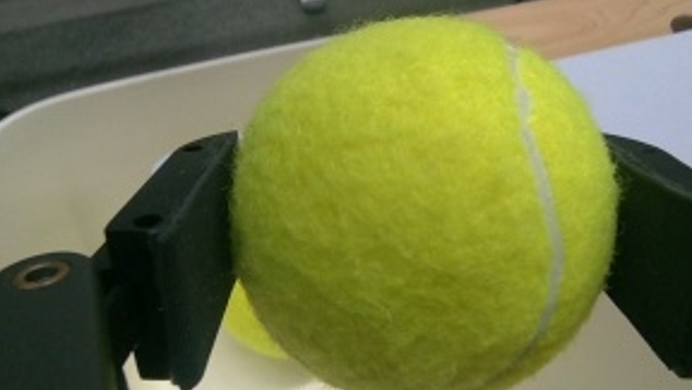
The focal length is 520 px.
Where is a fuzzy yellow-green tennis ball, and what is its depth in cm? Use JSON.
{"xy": [424, 196], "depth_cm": 7.6}
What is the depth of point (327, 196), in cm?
8.0
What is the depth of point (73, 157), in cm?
18.6
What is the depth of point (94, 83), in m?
1.283
